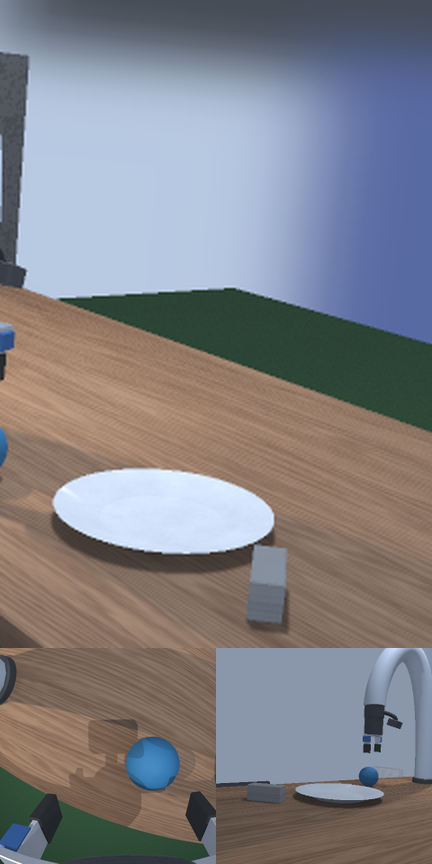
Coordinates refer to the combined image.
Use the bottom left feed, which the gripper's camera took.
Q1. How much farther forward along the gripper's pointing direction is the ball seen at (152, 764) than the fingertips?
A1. The ball seen at (152, 764): 50 mm.

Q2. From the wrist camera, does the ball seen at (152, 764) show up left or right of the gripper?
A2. right

